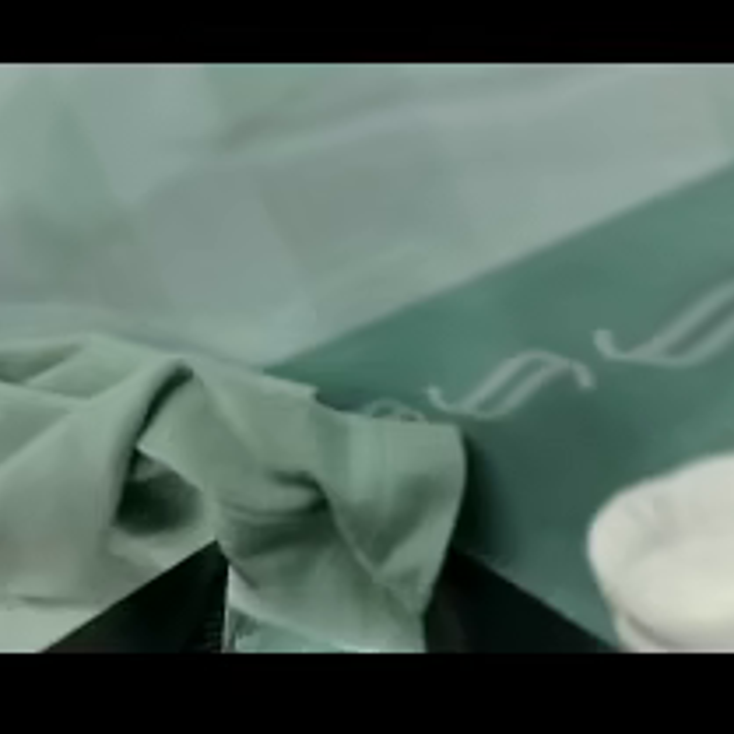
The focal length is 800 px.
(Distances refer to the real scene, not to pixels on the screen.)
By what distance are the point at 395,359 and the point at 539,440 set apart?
3.5 cm

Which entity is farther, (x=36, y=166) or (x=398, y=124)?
(x=36, y=166)

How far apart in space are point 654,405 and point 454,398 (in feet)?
0.132

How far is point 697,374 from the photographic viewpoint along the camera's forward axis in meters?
0.145

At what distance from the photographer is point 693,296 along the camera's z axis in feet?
0.460

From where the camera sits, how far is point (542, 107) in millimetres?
141

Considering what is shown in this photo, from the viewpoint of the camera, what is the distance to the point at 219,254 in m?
0.193

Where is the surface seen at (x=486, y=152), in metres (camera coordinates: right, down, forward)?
(0.021, -0.039, 0.149)

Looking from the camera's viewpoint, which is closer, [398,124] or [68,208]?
[398,124]

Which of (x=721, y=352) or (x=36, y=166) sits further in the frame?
(x=36, y=166)

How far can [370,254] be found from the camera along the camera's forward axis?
170 millimetres

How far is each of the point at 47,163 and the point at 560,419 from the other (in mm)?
149

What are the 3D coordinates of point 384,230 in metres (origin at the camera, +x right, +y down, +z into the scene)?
(0.004, -0.028, 0.166)

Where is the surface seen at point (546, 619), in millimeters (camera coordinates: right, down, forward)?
(32, 45, 143)

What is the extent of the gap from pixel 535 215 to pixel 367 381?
0.181 ft

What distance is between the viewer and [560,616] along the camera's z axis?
0.476 feet

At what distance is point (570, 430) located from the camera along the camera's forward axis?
160 millimetres

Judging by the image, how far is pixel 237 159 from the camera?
7.07 inches

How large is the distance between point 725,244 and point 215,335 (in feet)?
0.392

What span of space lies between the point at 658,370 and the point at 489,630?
0.182ft

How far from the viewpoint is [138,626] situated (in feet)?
0.444
